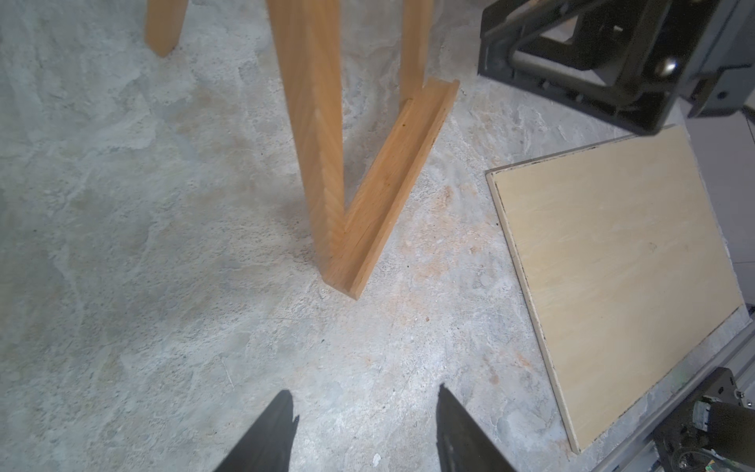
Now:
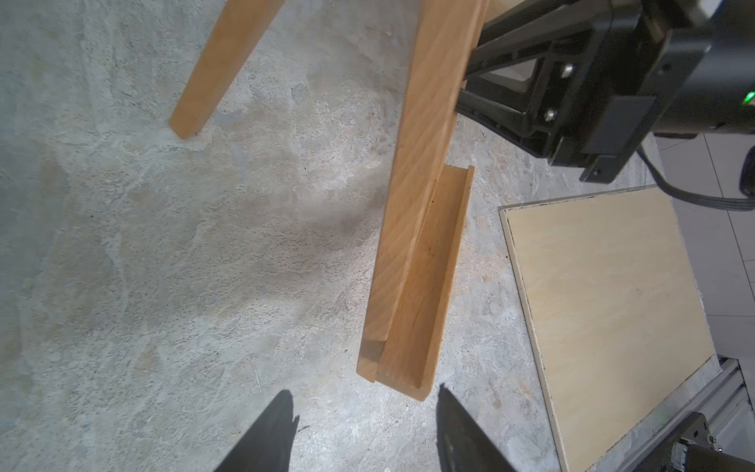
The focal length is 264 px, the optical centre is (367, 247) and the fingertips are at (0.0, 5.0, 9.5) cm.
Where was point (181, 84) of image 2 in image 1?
[115, 78]
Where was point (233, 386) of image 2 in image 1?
[204, 387]
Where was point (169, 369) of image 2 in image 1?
[135, 378]
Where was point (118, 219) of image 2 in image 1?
[63, 230]
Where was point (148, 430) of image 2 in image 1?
[119, 439]
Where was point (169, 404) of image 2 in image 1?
[138, 411]
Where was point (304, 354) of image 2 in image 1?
[278, 348]
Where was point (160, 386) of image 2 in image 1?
[127, 395]
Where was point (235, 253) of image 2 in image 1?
[193, 252]
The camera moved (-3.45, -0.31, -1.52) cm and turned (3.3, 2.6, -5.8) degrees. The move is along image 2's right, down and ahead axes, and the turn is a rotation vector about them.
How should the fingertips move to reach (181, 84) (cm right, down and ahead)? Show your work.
In image 1: (115, 78)
Lens distortion: small
With the camera's turn undone = (115, 78) rotated by (-3.3, -2.6, 5.8) degrees = (119, 67)
Disparity in x = 119 - 181 = -62 px
Pixels from centre = 119 - 367 = -248 px
Depth = (focal length * move right - pixels from centre * move ahead) / disparity = (264 * (-3.45) - (-248) * (-1.52)) / (-62) = (-910.8 - 376.96) / (-62) = -1287.76 / (-62) = 20.8 cm
Right of the camera: about -14.6 cm
Down from the camera: about -12.1 cm
From the fingertips = (right, down, depth) - fingertips = (-14.6, -12.1, 20.8) - (0.0, 5.0, 9.5) = (-14.6, -17.1, 11.3) cm
Is that point where the fingertips would close? no
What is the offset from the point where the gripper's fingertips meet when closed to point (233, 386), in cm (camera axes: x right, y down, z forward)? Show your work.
In image 1: (204, 387)
Lens distortion: small
With the camera's turn undone = (204, 387) rotated by (-3.3, -2.6, 5.8) degrees = (166, 393)
Disparity in x = 166 - 233 = -67 px
Pixels from centre = 166 - 367 = -201 px
Depth = (focal length * move right - pixels from centre * move ahead) / disparity = (264 * (-3.45) - (-201) * (-1.52)) / (-67) = (-910.8 - 305.52) / (-67) = -1216.32 / (-67) = 18.2 cm
Right of the camera: about -9.2 cm
Down from the camera: about 8.9 cm
From the fingertips = (right, down, depth) - fingertips = (-9.2, 8.9, 18.2) - (0.0, 5.0, 9.5) = (-9.2, 3.9, 8.7) cm
Is that point where the fingertips would close? no
